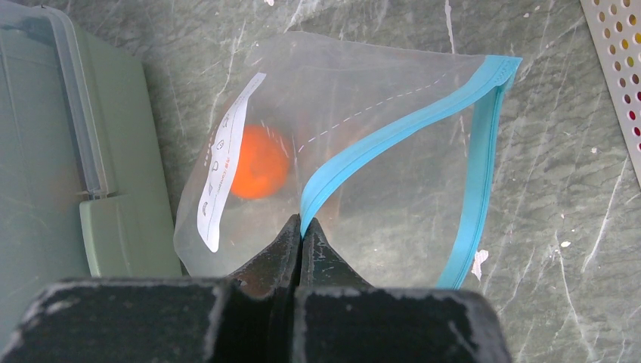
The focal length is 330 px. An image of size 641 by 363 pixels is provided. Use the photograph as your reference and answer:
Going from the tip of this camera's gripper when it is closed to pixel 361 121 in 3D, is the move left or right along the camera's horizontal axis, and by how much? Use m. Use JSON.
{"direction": "right", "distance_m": 0.050}

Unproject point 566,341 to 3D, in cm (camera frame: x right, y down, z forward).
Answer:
(25.5, 16.3, 33.3)

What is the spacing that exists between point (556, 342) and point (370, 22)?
38.4cm

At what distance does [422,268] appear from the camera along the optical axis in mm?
353

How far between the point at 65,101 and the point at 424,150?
1.113ft

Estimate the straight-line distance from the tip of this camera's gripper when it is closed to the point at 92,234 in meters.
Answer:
0.216

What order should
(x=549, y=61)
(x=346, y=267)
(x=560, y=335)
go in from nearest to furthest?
(x=346, y=267), (x=549, y=61), (x=560, y=335)

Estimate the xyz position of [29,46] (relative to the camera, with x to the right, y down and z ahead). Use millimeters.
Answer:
(-240, -114, 268)

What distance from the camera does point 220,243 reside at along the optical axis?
396 mm

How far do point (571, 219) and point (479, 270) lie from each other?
0.101 metres

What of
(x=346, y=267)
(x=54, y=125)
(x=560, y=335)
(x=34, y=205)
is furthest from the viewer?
(x=560, y=335)

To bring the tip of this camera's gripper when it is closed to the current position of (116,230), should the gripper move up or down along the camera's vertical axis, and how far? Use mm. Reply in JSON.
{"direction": "down", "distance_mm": 24}

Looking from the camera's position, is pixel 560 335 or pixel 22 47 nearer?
pixel 22 47

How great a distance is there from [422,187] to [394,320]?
32.8 centimetres

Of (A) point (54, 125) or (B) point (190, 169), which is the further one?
(B) point (190, 169)

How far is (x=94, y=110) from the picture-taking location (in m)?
0.289

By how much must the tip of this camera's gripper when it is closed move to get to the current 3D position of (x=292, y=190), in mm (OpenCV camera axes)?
(-25, -9, 218)

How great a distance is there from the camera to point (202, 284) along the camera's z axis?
3.4cm

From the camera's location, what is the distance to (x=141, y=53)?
1.275 feet

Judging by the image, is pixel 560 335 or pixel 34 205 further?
pixel 560 335

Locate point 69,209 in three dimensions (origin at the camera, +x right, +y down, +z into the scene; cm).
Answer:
(-20.8, 2.1, 26.8)

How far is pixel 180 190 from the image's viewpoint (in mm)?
399

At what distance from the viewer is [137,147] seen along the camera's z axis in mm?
347

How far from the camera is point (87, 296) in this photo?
0.109ft

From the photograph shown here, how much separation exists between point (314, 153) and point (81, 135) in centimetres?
21.4

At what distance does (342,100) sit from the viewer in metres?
0.341

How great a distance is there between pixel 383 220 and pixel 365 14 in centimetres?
21.7
